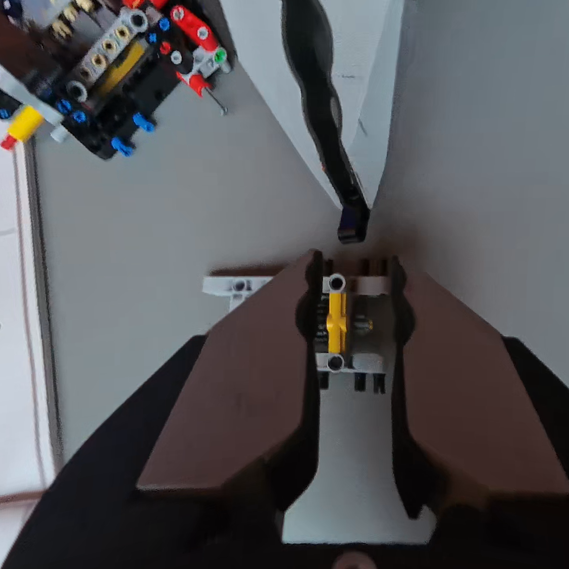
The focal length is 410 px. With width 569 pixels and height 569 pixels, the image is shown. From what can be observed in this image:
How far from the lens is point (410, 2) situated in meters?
0.11

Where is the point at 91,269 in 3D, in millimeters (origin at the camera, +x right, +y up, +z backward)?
(-91, 7, -222)

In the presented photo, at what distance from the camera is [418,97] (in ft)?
0.63

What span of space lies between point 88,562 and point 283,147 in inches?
7.18

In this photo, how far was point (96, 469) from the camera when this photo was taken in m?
0.07

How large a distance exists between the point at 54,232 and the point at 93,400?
0.09 m

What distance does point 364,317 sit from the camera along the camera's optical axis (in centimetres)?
17.3

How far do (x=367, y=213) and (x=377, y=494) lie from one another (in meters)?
0.12

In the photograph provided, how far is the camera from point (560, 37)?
7.03 inches

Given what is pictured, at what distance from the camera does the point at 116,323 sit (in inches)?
8.41

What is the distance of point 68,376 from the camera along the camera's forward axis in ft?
0.71

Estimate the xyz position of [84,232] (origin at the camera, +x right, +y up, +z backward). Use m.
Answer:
(-0.096, 0.025, -0.226)

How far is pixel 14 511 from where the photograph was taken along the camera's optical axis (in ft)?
0.65

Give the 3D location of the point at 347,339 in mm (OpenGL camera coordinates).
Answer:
(28, -23, -169)

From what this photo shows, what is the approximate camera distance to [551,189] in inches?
6.67
